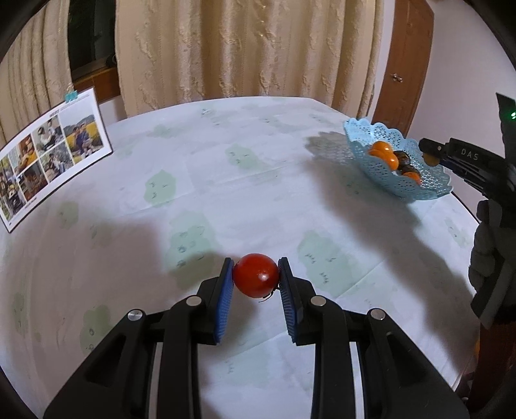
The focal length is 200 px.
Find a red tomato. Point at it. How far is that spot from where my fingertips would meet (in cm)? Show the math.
Where the fingertips would meet: pixel (255, 264), depth ≈ 13.1 cm
Red tomato: pixel (255, 274), depth ≈ 10.5 cm
Forward = object depth - fingertip depth = 10.5 - 13.1 = -2.6 cm
Right of the fingertips ≈ 0.0 cm
Down from the fingertips ≈ -0.1 cm
Straight-line distance = sqrt(forward^2 + right^2 + down^2) = sqrt((-2.6)^2 + 0.0^2 + (-0.1)^2) = 2.6 cm
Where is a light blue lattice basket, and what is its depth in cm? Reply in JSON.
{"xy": [361, 133], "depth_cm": 31.5}
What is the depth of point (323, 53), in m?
0.633
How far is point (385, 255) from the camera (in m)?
0.176
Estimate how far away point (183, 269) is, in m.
0.158
